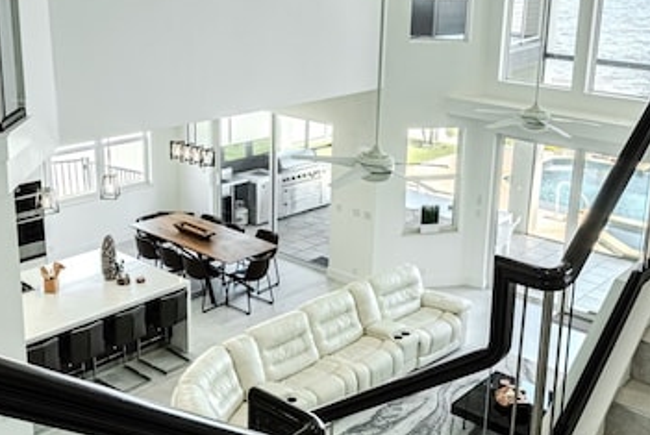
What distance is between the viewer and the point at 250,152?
574 inches

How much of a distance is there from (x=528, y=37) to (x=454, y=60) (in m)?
1.10

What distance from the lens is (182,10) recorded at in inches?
328

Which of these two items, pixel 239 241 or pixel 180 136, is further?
pixel 180 136

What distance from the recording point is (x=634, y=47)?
10.1m

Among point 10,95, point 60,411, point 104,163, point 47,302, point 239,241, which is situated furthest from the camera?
point 104,163

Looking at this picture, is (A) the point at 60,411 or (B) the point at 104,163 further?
(B) the point at 104,163

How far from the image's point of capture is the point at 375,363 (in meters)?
8.36

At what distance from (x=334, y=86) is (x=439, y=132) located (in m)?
2.14

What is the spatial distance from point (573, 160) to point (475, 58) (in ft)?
6.77

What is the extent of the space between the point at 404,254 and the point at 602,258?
29.3ft

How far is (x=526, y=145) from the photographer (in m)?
11.7

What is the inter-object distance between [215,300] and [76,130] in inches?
171

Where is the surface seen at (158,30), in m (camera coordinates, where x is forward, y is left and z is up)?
(8.16, 1.71, 1.93)

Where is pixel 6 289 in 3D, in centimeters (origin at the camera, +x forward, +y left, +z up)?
(605, 237, -53)

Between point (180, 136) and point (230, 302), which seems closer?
point (230, 302)

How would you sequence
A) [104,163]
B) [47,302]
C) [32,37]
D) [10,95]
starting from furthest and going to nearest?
1. [104,163]
2. [47,302]
3. [32,37]
4. [10,95]

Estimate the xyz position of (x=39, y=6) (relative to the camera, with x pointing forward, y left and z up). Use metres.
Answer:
(7.14, 2.55, 1.89)

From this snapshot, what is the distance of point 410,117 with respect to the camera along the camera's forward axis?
1143cm

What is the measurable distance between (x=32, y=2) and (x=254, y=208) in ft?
25.4

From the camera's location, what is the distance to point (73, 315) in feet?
28.1

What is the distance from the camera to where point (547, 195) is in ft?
38.3

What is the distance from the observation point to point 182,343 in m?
9.79
